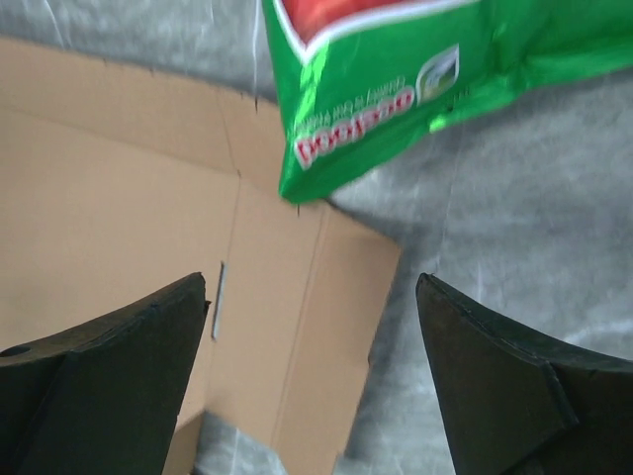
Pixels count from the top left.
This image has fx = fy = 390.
### Please give distance of the green bag at pixel column 396, row 69 from the spot at column 312, row 355. Tell me briefly.
186 millimeters

### How far is the spot at column 312, row 355 from me, looking through this camera? Tell me briefly.
Close to 250 millimeters.

### Can you tell if the green bag at pixel column 396, row 69 is more than 72 millimeters away from the camera?
Yes.

### Of the spot at column 153, row 58 and the spot at column 541, row 114, which sits deeper in the scene? Tell me briefly.
It would be the spot at column 153, row 58.

### Checking: how far is the spot at column 280, row 210 from my camera right now? Tell me briefly.
About 239 millimeters from the camera.

### What's the camera depth reading for the spot at column 268, row 186? Tell me briefly.
Looks like 237 millimeters.

### depth from camera for the spot at column 139, row 426
Tell me briefly.
Depth: 98 millimeters.

